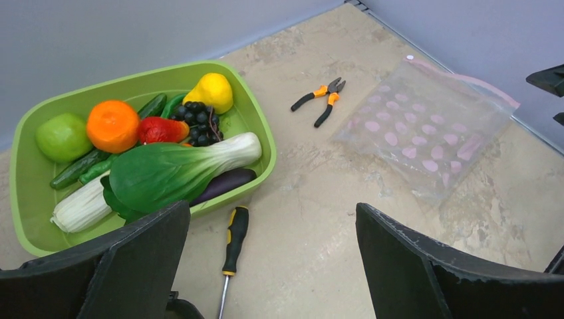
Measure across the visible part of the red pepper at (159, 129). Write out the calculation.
Actual span ≈ 7.7 cm
Opposite edges: (137, 130), (188, 128)
Span in pixels = √((188 − 137)² + (130 − 128)²) = 51 px
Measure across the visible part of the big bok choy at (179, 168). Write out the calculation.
Actual span ≈ 22.7 cm
Opposite edges: (103, 193), (259, 143)
Span in pixels = √((259 − 103)² + (193 − 143)²) = 164 px
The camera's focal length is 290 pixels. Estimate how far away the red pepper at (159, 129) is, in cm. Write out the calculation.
Depth = focal length × actual span ÷ span in pixels = 290 × 7.7 ÷ 51 = 43.8 cm
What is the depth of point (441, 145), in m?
0.560
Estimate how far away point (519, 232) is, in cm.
48.2
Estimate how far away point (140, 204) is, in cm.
33.4
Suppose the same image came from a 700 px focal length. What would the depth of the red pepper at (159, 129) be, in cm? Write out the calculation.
Depth = focal length × actual span ÷ span in pixels = 700 × 7.7 ÷ 51 = 105.7 cm
